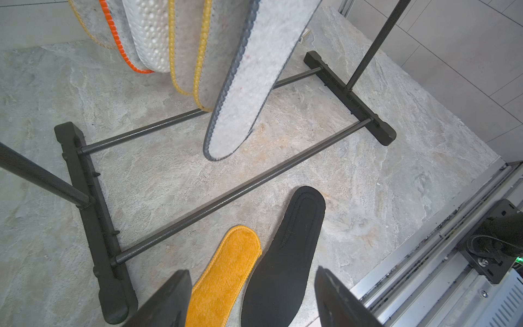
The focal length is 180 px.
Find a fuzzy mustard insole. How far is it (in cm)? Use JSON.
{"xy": [216, 288], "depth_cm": 25.3}
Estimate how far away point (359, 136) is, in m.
0.430
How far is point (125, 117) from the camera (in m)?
0.349
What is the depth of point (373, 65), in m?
0.585
